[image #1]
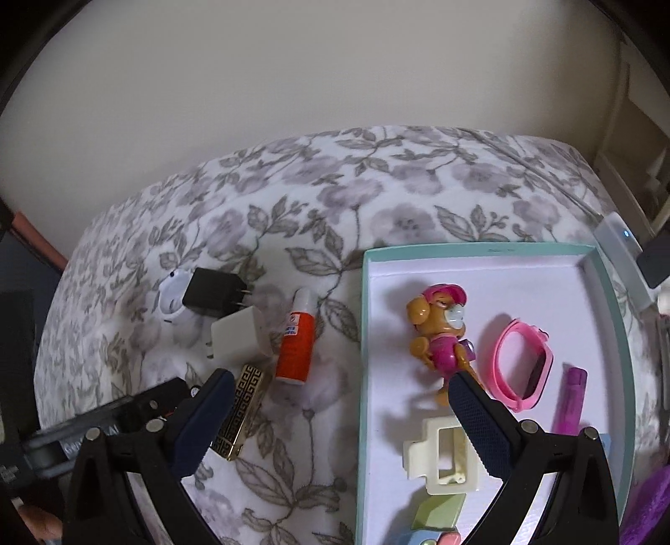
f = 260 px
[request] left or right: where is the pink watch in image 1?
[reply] Right.
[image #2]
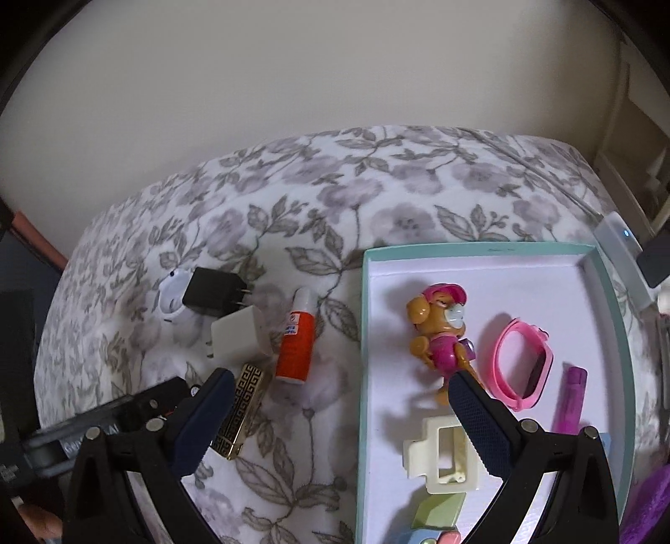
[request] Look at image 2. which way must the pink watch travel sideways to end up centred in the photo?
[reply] Left.
